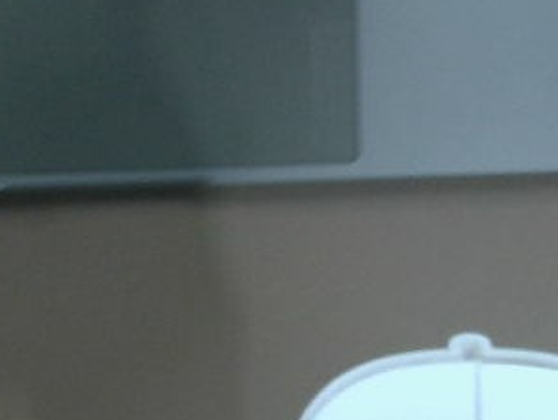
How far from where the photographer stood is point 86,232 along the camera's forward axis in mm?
257

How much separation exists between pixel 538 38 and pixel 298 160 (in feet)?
0.259

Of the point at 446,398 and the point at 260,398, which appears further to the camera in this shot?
the point at 260,398

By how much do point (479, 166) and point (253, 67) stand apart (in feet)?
0.236

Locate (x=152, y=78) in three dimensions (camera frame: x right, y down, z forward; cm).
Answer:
(-3.4, -3.5, 24.9)

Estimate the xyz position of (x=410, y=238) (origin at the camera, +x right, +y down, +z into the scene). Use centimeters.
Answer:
(4.0, 0.9, 26.3)

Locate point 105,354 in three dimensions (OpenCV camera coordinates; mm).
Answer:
(-49, 41, 260)

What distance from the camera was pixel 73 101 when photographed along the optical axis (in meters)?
0.248

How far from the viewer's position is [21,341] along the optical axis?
25.8cm

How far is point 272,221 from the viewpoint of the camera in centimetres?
26.1

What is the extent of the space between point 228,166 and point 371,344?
68 mm

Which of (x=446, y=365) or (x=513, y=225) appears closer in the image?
(x=446, y=365)

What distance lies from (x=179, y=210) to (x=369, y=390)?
0.481 ft

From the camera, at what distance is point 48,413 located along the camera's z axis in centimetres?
26.0

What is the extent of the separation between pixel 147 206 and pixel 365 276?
0.217ft

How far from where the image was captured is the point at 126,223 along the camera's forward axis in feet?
0.846

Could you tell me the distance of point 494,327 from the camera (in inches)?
10.49

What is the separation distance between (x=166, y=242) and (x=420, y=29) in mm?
95

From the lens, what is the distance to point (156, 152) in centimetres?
25.2

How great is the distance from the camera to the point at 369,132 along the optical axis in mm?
254
